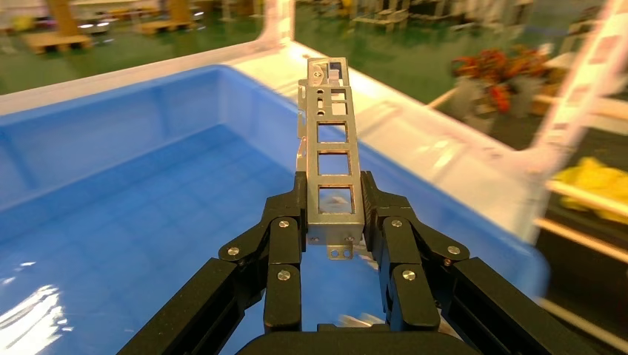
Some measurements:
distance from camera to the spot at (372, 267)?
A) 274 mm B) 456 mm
A)
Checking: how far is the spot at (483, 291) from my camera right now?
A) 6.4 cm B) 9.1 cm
B)
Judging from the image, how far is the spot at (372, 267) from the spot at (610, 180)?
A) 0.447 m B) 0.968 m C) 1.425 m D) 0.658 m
B)
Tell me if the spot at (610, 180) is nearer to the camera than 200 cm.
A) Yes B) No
A)
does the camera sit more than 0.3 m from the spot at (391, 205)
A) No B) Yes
A)
